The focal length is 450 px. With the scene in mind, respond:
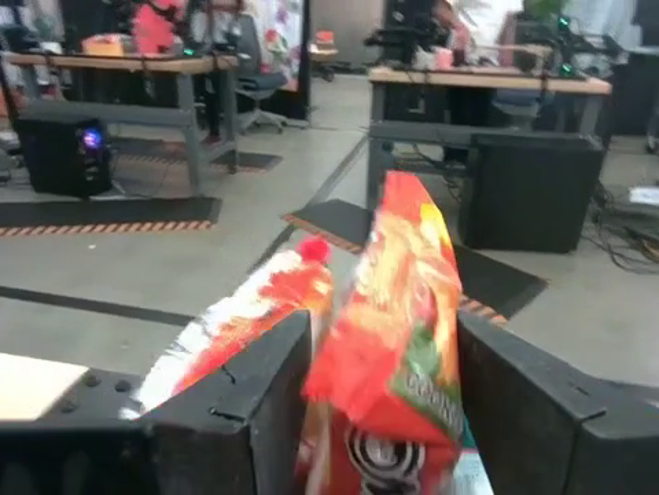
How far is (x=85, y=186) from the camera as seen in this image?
9.074 feet

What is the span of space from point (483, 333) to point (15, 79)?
12.623 ft

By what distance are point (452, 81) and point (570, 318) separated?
1294 millimetres

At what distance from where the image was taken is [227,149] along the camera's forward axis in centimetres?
322.5

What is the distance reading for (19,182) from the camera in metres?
3.038

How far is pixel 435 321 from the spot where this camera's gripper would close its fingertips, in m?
0.017

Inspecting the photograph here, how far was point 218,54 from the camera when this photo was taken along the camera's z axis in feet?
9.383

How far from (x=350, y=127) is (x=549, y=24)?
7.750ft

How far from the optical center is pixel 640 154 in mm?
3558

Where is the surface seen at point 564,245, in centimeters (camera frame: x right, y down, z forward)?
(121.2, -1.1, 224.7)

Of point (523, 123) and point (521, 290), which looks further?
point (523, 123)

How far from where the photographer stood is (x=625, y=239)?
2393mm

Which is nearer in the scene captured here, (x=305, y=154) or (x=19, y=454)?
(x=19, y=454)

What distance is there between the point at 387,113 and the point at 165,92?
1.387 m

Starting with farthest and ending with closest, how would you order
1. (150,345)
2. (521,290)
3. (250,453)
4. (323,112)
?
(323,112) → (521,290) → (150,345) → (250,453)

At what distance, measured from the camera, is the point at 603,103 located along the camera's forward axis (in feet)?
7.922

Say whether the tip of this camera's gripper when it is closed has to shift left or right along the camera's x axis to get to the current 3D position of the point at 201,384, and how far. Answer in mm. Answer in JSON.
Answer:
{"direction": "left", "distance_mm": 33}

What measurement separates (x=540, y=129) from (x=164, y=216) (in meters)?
2.169

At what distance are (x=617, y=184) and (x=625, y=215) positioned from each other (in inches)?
14.67

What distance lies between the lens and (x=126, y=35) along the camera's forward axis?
289.0cm

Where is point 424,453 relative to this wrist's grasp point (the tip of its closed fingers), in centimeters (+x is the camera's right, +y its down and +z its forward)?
(0.5, 1.9, -2.5)

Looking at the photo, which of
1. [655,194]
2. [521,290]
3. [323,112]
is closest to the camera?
[521,290]

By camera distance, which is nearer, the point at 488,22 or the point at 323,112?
the point at 488,22

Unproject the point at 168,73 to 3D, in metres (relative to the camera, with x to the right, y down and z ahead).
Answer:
(-0.960, -1.035, 2.675)

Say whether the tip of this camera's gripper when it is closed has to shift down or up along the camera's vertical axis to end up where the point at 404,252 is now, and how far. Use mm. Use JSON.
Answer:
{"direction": "up", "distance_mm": 19}

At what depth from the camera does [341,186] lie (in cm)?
307.2

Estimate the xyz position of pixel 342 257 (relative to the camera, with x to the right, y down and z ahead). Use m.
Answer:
(0.066, 0.051, 2.212)
